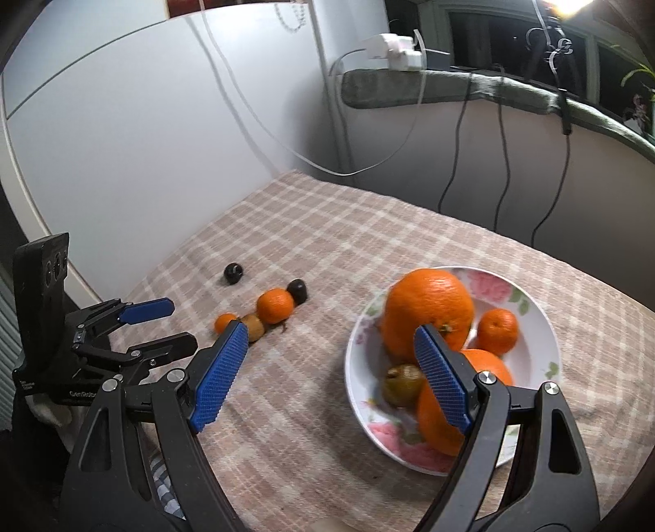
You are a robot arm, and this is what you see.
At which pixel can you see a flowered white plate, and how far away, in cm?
(536, 335), 15.1 centimetres
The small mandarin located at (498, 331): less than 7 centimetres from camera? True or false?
False.
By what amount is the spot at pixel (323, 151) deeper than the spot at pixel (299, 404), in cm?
Around 39.0 centimetres.
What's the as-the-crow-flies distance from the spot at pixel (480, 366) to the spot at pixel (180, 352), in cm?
Around 19.6 centimetres.
